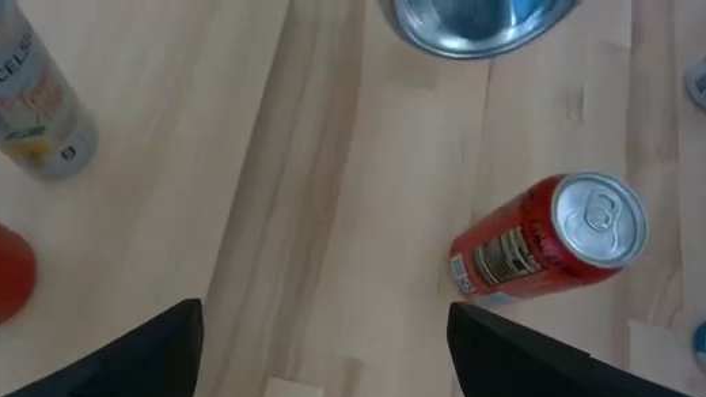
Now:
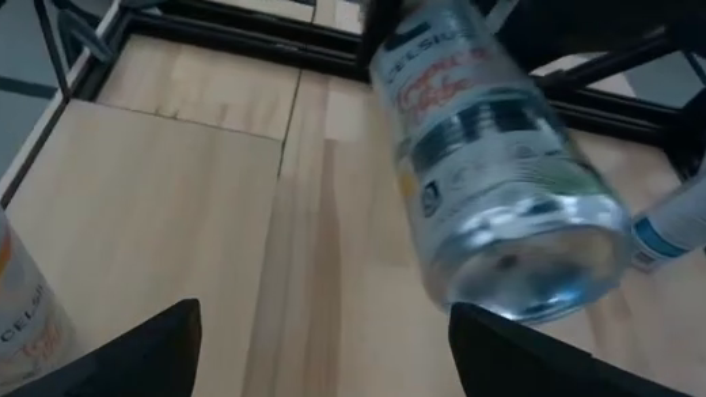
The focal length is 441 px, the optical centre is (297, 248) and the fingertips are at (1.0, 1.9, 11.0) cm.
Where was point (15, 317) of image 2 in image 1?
[4, 58]
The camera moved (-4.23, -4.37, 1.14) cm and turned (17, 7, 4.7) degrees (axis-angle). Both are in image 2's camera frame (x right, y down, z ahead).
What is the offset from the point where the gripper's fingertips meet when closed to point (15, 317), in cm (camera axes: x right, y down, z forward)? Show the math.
In image 1: (4, 58)
Lens distortion: small
With the camera's turn undone = (4, 58) rotated by (-17, -7, -4.7) degrees = (-65, 215)
Shift in y = 215 - 317 = -102 px
Pixels from centre = 215 - 248 = -33 px
Depth = (focal length × move down - pixels from centre × move ahead) / shift = (441 × (-4.37) - (-33) × 1.14) / (-102) = (-1927.17 - (-37.62)) / (-102) = -1889.55 / (-102) = 18.5 cm
Right of the camera ≈ -12.0 cm
Down from the camera ≈ 2.9 cm
From the fingertips = (right, down, depth) - fingertips = (-12.0, 2.9, 18.5) - (1.0, 1.9, 11.0) = (-13.0, 1.0, 7.5) cm
Between the fingers? no
